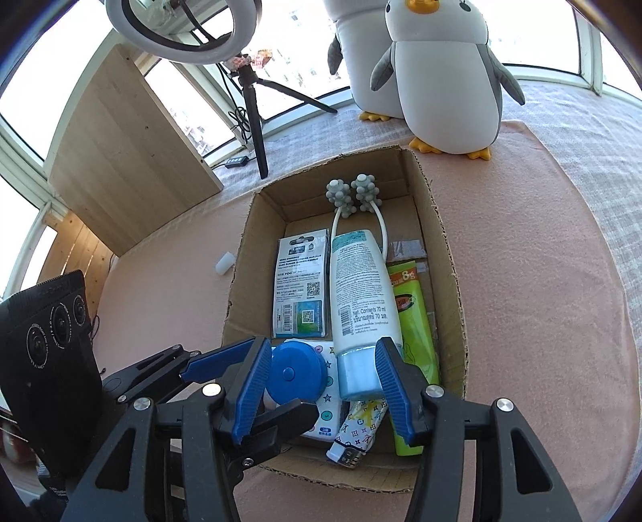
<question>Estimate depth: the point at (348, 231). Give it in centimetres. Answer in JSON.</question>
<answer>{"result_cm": 25.4}</answer>
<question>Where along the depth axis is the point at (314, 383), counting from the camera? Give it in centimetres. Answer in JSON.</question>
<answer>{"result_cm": 15.6}</answer>
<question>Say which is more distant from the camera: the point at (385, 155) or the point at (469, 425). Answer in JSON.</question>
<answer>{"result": "point at (385, 155)"}</answer>
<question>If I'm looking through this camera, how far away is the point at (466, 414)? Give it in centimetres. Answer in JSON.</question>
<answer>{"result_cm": 6.5}</answer>
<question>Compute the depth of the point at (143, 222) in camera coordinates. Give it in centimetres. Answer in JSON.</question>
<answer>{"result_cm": 51.1}</answer>
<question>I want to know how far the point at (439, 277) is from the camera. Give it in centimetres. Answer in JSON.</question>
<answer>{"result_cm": 16.6}</answer>
